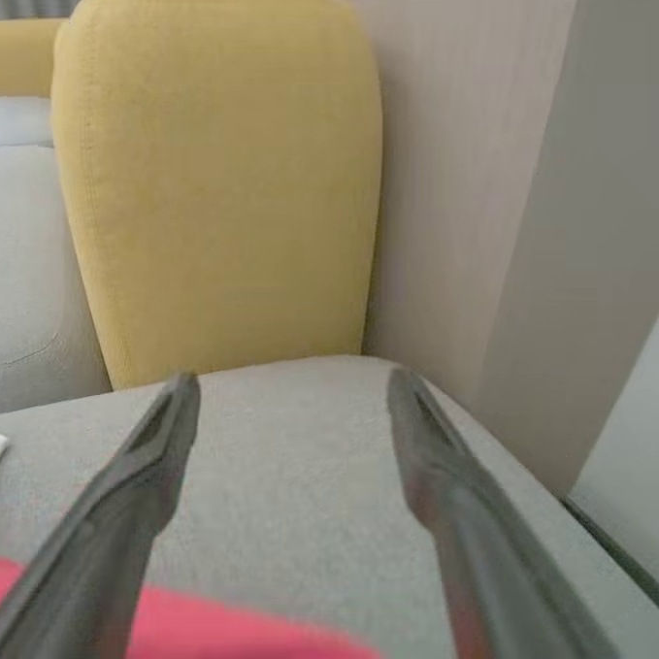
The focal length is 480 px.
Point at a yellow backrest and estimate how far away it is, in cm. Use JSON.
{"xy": [219, 97], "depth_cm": 38.8}
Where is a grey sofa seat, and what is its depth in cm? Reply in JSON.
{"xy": [292, 541], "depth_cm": 27.9}
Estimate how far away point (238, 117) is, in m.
0.40
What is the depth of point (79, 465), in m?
0.33
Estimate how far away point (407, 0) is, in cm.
43.9
